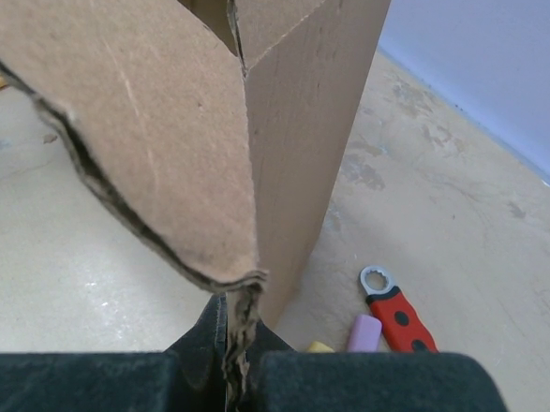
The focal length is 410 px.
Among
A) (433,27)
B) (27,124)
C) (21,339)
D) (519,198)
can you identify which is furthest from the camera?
(433,27)

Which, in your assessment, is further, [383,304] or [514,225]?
[514,225]

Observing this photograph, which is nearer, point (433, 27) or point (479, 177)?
point (479, 177)

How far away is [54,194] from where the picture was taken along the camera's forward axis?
0.400 metres

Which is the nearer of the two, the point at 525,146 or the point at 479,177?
the point at 479,177

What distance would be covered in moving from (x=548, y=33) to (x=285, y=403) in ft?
1.921

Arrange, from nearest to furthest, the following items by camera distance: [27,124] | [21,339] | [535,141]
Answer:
[21,339] < [27,124] < [535,141]

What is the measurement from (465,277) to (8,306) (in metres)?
0.425

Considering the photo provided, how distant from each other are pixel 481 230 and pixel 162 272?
33.6cm

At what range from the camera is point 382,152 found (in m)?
0.504

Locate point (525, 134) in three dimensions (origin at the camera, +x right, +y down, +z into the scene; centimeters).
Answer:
(31.7, -9.1, 54.9)

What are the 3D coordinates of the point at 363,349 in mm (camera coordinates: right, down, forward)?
(72, 119, 340)

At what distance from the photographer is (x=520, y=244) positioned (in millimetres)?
449

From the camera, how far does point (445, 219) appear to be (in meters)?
0.456

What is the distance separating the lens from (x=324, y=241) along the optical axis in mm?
415

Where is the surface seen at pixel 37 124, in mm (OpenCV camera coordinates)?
(-277, -96, 452)

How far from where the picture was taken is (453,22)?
1.859 feet

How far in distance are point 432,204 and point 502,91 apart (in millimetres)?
206

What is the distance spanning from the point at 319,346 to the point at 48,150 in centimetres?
35.3

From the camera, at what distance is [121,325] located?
0.333 meters

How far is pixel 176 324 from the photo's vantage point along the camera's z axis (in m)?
0.342

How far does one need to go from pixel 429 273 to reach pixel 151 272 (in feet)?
0.881

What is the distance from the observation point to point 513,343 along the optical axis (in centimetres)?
38.0
